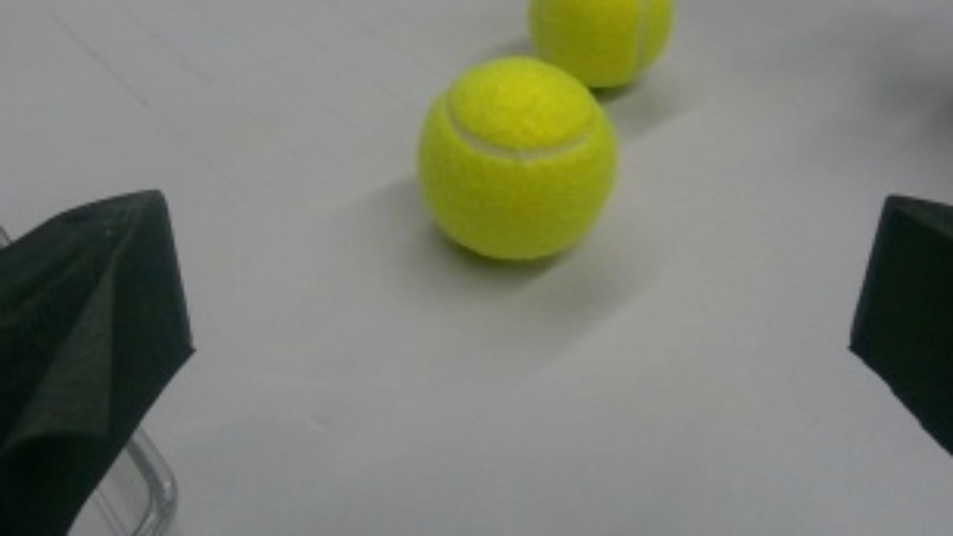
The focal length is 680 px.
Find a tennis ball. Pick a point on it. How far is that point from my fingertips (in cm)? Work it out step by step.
Where the fingertips would meet: pixel (519, 229), depth ~ 10.8 cm
Tennis ball: pixel (518, 141), depth ~ 20.1 cm
Ahead = object depth - fingertip depth = 20.1 - 10.8 = 9.3 cm
Right of the fingertips ~ 0.4 cm
Down from the fingertips ~ -3.0 cm
Distance = sqrt(ahead**2 + right**2 + down**2) = sqrt(9.3**2 + 0.4**2 + (-3.0)**2) = 9.8 cm
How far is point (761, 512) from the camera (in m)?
0.183
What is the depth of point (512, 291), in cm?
23.2
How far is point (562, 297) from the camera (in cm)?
23.2
